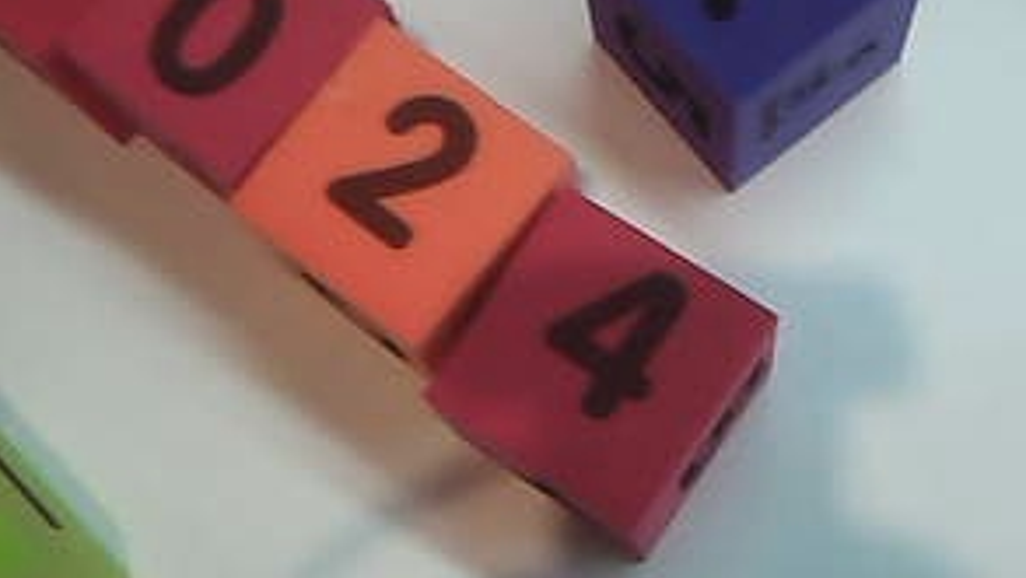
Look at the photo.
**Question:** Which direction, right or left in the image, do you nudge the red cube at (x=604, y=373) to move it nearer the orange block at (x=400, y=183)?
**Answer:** Left

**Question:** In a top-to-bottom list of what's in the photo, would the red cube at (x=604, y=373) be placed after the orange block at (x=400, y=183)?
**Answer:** Yes

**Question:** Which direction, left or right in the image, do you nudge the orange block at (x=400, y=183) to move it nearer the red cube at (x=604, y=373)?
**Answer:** Right

